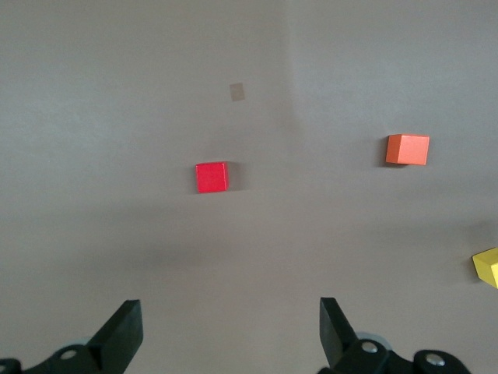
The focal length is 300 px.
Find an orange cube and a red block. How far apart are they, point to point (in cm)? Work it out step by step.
Orange cube: pixel (407, 148), depth ~ 50.0 cm
Red block: pixel (212, 173), depth ~ 50.9 cm
Offset across the image ~ 32.9 cm
Depth offset = 50.9 - 50.0 = 0.9 cm
Straight-line distance = sqrt(offset across the image**2 + depth offset**2) = sqrt(32.9**2 + 0.9**2) = 32.9 cm
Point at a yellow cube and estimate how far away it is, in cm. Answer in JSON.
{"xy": [485, 260], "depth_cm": 55.3}
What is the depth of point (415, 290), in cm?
58.6
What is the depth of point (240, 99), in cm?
53.6
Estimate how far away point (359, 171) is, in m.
0.553
